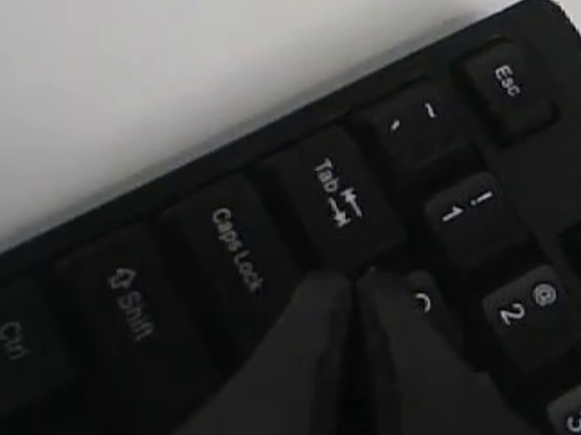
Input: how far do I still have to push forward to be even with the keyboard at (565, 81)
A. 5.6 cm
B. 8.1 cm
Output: A
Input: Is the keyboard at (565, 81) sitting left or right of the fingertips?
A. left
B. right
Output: B
